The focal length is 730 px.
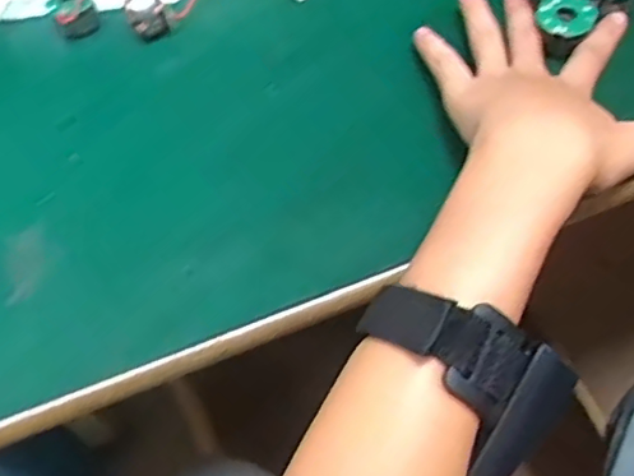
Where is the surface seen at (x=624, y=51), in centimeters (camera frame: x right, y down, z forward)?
(18.7, -11.3, 43.2)

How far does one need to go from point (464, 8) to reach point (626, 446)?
16.00 inches

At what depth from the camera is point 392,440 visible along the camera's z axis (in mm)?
255

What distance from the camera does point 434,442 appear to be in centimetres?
25.1

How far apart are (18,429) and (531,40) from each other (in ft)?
1.046

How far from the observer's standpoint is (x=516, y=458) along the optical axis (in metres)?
0.940

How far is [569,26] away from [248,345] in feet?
0.801

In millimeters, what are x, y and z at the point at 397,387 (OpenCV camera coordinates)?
(29, 53, 261)

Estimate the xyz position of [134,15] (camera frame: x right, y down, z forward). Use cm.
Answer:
(-10.9, -13.3, 43.4)

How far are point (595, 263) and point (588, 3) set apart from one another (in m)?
0.771

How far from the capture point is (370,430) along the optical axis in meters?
0.259

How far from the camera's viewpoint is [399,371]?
26.2 centimetres

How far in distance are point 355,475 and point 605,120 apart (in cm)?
19.8

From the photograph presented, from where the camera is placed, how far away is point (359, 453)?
25.7 centimetres

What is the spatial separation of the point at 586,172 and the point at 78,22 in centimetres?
30.7

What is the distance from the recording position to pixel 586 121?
0.327 m

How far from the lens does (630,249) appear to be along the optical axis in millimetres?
1059

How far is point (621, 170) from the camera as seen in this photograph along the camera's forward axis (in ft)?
1.052
